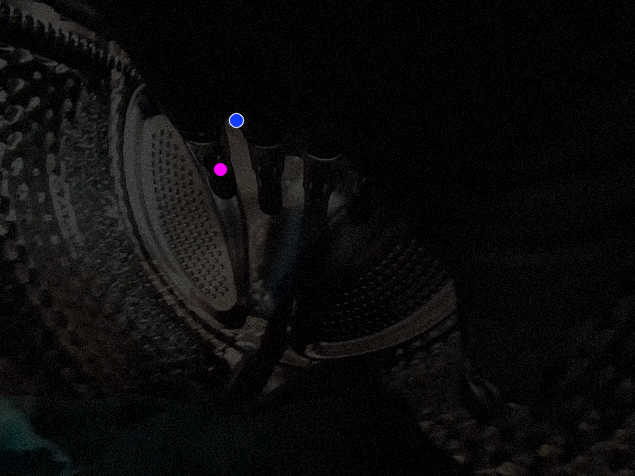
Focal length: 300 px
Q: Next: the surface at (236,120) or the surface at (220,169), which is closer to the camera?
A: The surface at (236,120) is nearer.
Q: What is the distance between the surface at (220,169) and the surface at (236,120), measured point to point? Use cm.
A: About 4.8 centimetres apart.
